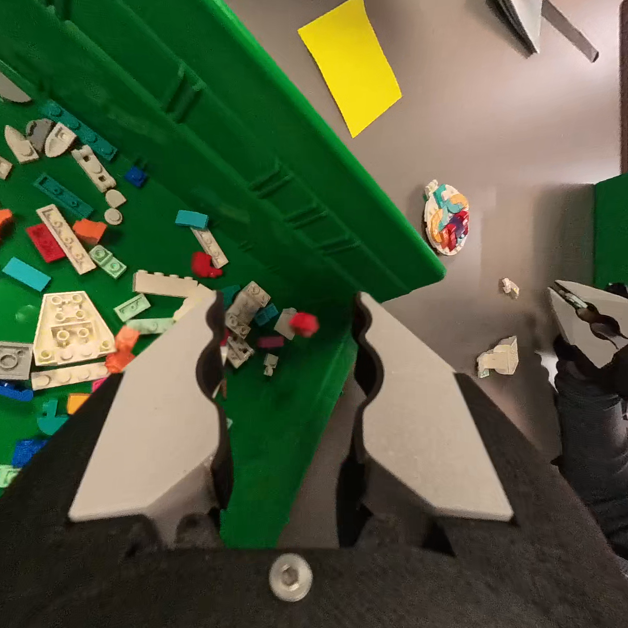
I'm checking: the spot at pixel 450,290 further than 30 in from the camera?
No.
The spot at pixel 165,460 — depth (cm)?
Estimated at 6.7 cm.
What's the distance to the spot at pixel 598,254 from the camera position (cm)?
It's roughly 60.2 cm from the lens.
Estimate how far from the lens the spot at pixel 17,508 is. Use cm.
Maybe 5.7 cm.
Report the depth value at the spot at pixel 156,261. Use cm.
19.1 cm, roughly.
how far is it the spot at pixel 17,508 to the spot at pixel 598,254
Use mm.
I'd say 747 mm.
